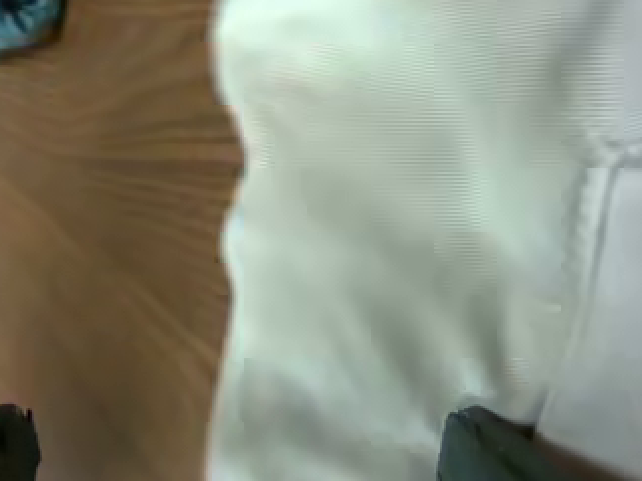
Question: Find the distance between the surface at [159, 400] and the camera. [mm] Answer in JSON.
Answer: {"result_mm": 279}

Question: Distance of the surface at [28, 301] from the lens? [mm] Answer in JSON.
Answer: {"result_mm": 421}

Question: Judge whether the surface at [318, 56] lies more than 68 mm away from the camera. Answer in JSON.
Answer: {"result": true}

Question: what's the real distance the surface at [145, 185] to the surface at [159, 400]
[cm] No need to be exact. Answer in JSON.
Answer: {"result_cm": 10}

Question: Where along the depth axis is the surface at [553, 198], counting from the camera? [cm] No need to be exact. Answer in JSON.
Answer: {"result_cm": 13}

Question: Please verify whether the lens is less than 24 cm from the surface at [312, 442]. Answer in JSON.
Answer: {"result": true}

